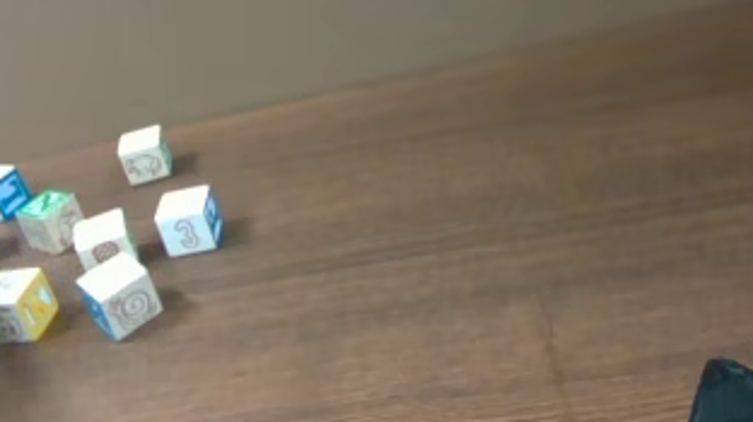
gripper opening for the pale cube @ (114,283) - 3.5 centimetres
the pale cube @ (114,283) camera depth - 40.7 centimetres
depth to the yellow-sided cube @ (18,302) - 41.8 centimetres
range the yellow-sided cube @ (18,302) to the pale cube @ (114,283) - 5.8 centimetres
